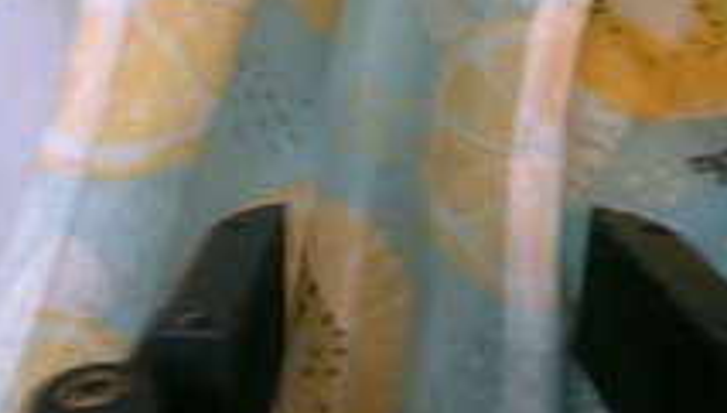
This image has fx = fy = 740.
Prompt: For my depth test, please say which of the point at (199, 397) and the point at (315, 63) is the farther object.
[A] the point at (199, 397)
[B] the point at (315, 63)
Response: [B] the point at (315, 63)

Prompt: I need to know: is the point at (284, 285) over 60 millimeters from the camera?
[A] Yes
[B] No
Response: [A] Yes

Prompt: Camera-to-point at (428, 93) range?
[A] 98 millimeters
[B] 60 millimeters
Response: [A] 98 millimeters

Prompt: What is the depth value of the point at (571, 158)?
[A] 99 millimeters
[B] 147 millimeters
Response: [A] 99 millimeters

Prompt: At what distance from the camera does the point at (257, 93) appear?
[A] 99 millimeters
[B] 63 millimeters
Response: [A] 99 millimeters

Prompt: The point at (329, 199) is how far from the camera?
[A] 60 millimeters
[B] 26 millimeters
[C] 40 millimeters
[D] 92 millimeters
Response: [D] 92 millimeters

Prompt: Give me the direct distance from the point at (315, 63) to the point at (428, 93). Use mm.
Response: 17 millimeters

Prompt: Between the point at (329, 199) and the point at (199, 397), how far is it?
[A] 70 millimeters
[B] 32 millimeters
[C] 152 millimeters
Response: [B] 32 millimeters

